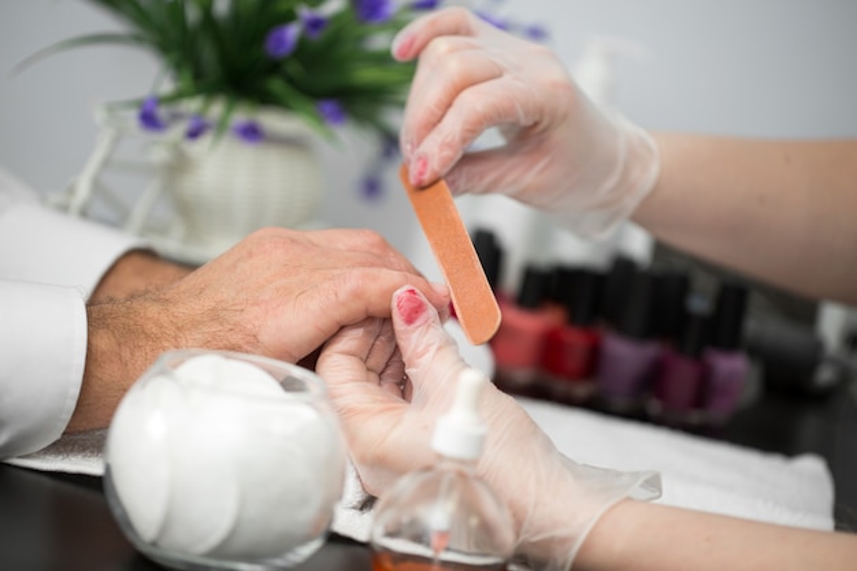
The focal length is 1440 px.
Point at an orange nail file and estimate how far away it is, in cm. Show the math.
Location: (456, 259)
Edge pixels: (404, 166), (489, 338)
Apparent span = √((489 − 404)² + (338 − 166)²) = 192 px
Physical span ≈ 7.6 cm
Distance from the camera = focal length × physical span ÷ apparent span = 1440 × 7.6 ÷ 192 = 57.0 cm
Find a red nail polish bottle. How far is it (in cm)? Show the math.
Location: (575, 343)
Edge pixels: (564, 403), (586, 270)
Apparent span = √((586 − 564)² + (403 − 270)²) = 135 px
Physical span ≈ 8.1 cm
Distance from the camera = focal length × physical span ÷ apparent span = 1440 × 8.1 ÷ 135 = 86.4 cm
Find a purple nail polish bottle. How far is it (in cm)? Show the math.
Location: (629, 347)
Edge pixels: (619, 412), (638, 270)
Apparent span = √((638 − 619)² + (412 − 270)²) = 143 px
Physical span ≈ 8.6 cm
Distance from the camera = focal length × physical span ÷ apparent span = 1440 × 8.6 ÷ 143 = 86.6 cm
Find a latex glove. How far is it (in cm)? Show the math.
Location: (527, 118)
Edge pixels: (393, 47), (640, 200)
Apparent span = √((640 − 393)² + (200 − 47)²) = 291 px
Physical span ≈ 13.9 cm
Distance from the camera = focal length × physical span ÷ apparent span = 1440 × 13.9 ÷ 291 = 68.8 cm
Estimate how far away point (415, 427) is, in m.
0.515
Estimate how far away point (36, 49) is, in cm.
89.3
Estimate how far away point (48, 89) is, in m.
0.908
